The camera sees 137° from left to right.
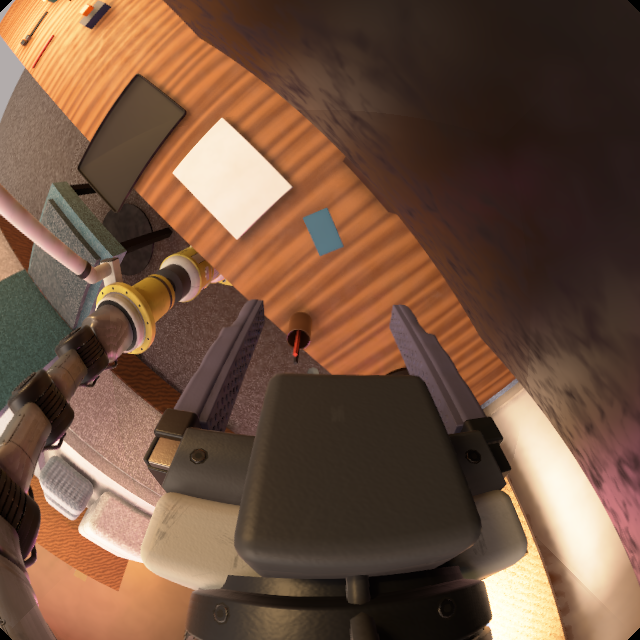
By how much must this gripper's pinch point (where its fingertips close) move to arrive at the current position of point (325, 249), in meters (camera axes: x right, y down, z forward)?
(0.006, -0.144, 0.379)

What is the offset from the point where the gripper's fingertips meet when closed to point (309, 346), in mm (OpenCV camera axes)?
(-31, 69, 488)

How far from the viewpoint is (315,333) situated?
64.0 cm

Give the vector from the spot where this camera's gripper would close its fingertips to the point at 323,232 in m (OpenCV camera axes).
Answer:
(0.002, -0.176, 0.363)

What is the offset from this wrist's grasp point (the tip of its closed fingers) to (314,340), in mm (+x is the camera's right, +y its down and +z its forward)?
(-19, 54, 480)

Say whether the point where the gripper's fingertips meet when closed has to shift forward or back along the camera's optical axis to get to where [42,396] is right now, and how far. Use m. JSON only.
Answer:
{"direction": "forward", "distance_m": 0.021}

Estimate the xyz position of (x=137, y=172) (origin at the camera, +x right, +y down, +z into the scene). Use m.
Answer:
(-0.425, -0.344, 0.455)

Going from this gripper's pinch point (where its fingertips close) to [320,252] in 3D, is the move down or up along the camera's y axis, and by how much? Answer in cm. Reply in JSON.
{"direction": "up", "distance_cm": 13.8}

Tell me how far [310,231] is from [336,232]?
54mm

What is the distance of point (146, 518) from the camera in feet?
3.450

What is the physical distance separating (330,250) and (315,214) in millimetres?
82

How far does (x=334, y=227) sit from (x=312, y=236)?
49mm

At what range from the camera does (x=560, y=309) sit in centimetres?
11.1

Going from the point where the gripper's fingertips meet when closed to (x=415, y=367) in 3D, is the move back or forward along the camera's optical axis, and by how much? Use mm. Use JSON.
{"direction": "back", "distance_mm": 48}

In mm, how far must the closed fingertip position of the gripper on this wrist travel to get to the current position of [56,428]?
360

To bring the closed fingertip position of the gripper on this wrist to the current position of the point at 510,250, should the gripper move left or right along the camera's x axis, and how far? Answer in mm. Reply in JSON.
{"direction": "right", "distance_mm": 113}

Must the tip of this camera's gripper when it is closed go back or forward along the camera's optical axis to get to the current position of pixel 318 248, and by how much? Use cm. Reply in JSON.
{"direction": "forward", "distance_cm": 37.8}

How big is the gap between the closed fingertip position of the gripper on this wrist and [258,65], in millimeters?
336

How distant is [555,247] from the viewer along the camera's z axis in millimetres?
84

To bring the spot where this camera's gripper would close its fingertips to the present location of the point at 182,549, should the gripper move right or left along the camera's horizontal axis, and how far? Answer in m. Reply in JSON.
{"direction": "left", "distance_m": 0.031}
